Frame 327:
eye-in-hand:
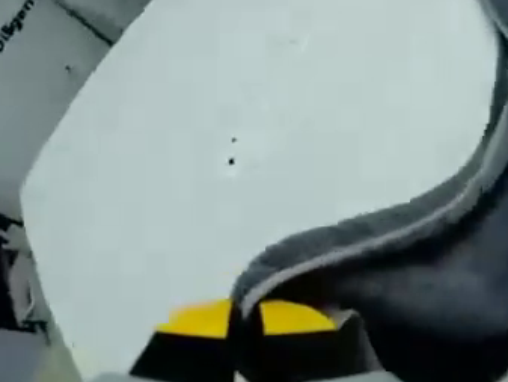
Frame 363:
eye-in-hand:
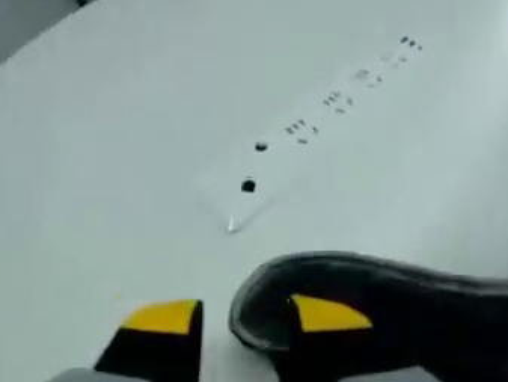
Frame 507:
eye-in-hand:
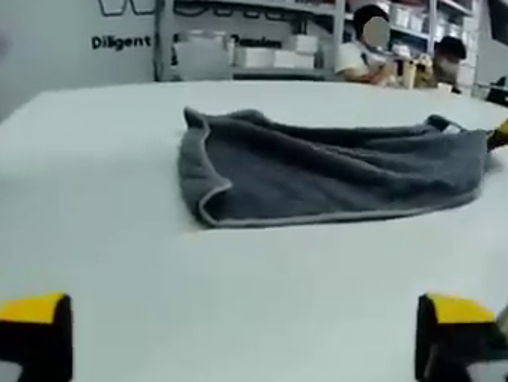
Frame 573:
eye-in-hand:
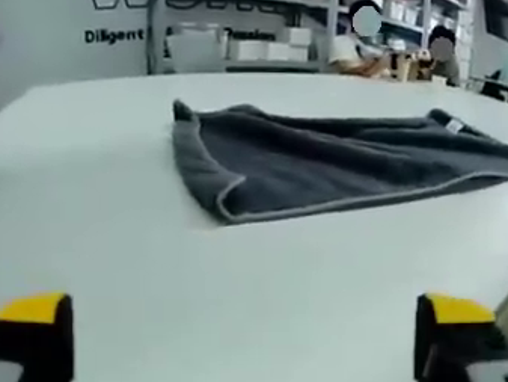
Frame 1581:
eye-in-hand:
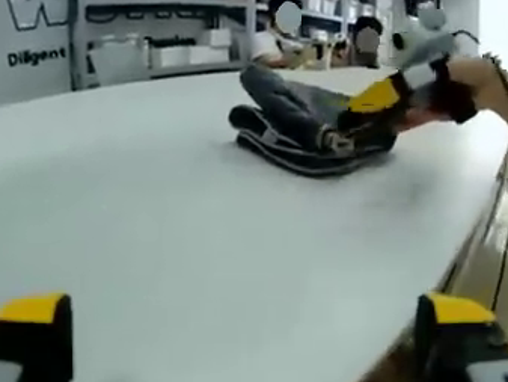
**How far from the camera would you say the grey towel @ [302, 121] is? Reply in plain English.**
Somewhere near 13.6 inches.

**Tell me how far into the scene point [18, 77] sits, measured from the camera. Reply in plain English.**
Depth: 75.7 inches.

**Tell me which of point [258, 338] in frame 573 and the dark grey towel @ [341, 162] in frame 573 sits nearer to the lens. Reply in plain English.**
Should be point [258, 338] in frame 573.

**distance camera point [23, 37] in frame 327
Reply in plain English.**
About 65.5 inches from the camera.

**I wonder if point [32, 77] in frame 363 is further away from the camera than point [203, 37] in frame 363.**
yes

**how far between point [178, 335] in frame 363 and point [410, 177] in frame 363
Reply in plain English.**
About 7.1 inches.

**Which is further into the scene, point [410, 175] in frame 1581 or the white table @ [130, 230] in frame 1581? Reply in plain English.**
Point [410, 175] in frame 1581 lies farther out.

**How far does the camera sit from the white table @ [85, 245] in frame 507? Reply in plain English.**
Approximately 9.8 inches.

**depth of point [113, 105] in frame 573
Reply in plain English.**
26.4 inches from the camera.

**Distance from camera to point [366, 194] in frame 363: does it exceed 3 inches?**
yes

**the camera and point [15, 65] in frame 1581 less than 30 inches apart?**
no

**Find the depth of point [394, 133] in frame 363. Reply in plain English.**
That's 8.8 inches.

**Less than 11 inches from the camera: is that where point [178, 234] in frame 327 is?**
no

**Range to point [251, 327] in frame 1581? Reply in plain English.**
About 6.7 inches.

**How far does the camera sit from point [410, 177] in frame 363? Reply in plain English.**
7.9 inches.

